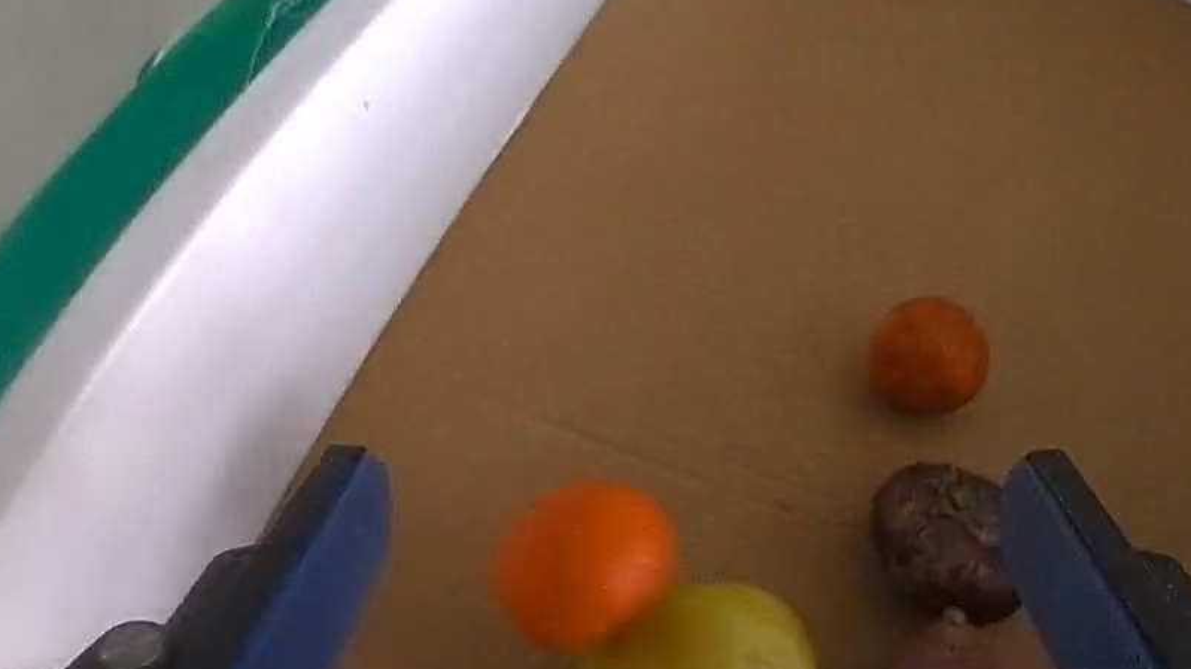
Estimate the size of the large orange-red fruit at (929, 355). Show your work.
Physical span: about 3.1 cm
Opposite edges: (929, 297), (929, 414)
Span in pixels = 414 - 297 = 117 px
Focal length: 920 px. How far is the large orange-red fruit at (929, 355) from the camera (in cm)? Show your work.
Depth = focal length * physical span / span in pixels = 920 * 3.1 / 117 = 24.4 cm
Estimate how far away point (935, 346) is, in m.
0.227
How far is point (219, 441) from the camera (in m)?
0.168
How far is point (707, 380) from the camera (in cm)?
24.2
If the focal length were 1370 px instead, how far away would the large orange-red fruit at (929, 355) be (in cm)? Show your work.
Depth = focal length * physical span / span in pixels = 1370 * 3.1 / 117 = 36.3 cm
